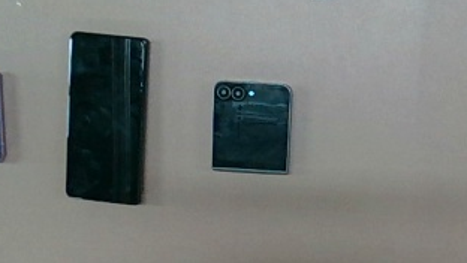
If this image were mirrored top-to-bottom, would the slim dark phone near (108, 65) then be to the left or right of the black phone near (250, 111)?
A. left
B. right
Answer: A. left
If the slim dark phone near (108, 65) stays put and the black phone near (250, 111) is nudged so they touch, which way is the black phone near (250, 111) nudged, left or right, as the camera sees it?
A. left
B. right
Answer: A. left
